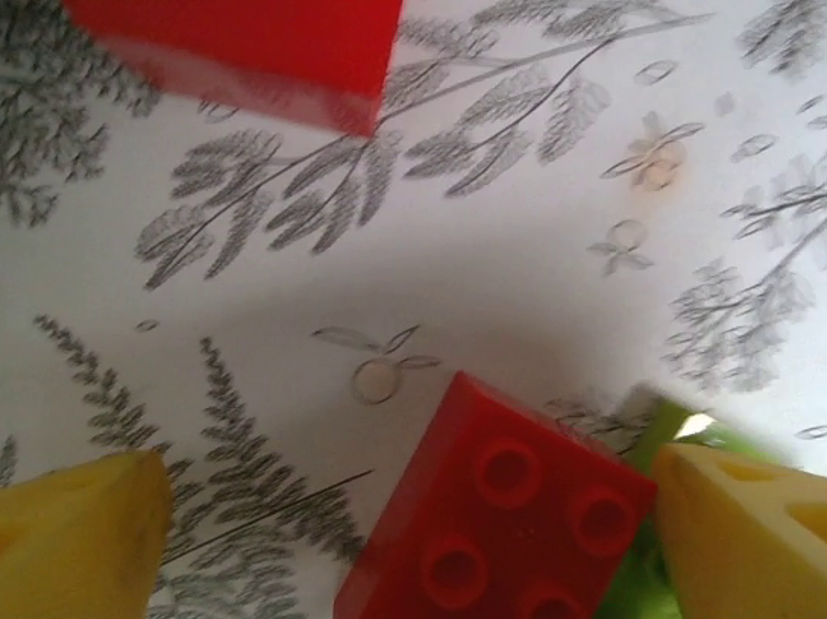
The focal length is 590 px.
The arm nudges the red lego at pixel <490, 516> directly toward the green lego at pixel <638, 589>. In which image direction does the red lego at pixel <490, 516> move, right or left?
right
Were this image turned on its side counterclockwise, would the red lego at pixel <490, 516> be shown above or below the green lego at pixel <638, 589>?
below
